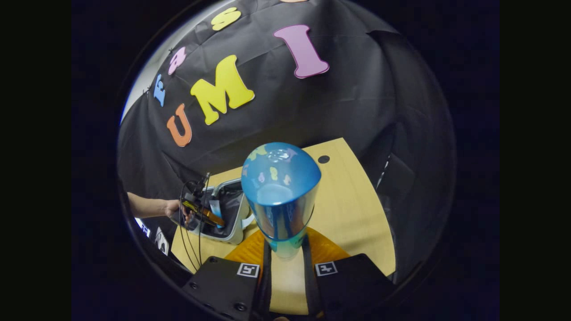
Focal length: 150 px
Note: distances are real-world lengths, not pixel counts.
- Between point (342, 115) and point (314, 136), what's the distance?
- 20.5 cm
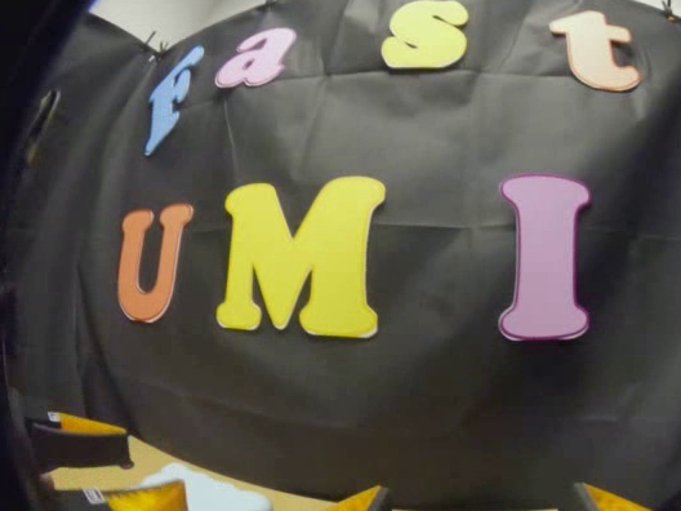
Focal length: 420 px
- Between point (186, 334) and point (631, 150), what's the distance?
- 105.1 cm
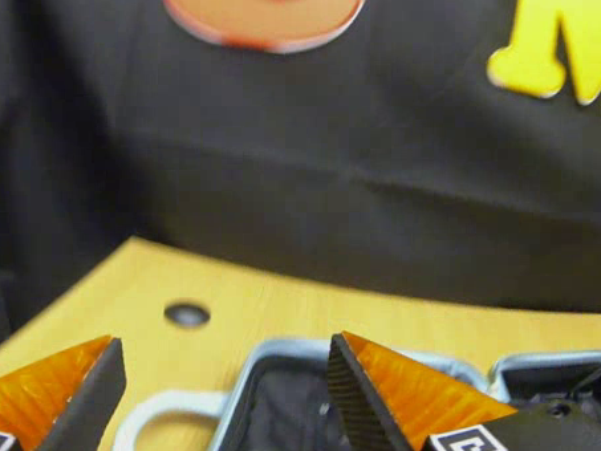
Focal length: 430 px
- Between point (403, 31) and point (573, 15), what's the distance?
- 24.6 cm
